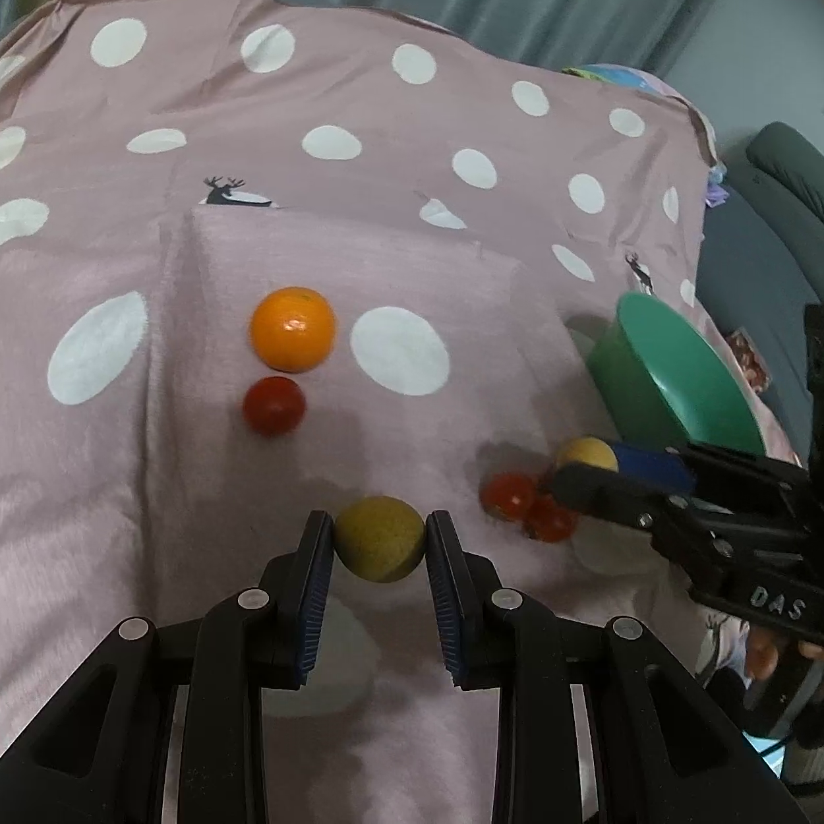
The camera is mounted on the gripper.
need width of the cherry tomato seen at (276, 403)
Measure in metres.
approximately 0.030 m

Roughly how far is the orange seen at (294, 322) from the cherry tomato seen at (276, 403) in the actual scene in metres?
approximately 0.043 m

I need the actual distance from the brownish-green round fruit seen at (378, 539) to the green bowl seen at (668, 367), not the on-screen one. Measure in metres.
approximately 0.384 m

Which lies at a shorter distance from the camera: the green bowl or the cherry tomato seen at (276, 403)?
the cherry tomato

